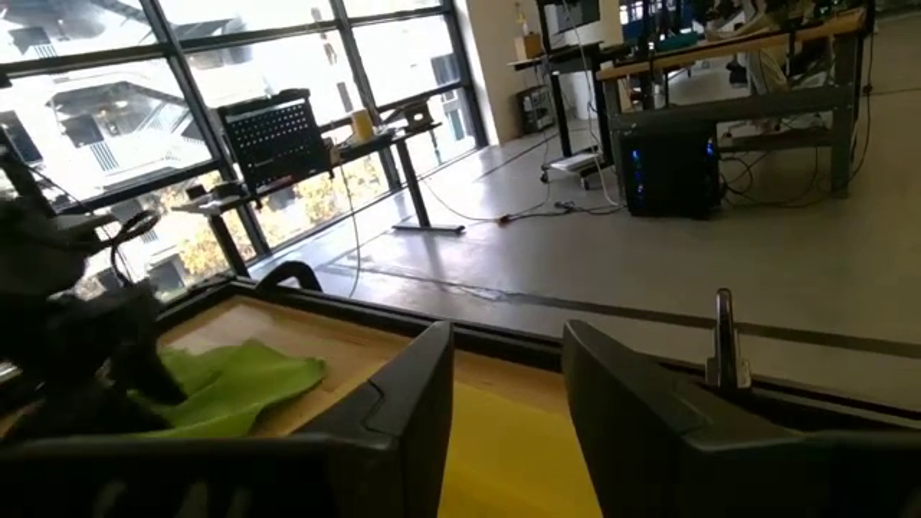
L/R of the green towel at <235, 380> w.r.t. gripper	left
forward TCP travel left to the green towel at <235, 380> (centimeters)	29.3
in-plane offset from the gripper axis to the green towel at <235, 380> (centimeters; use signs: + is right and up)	[-24.3, -21.8]
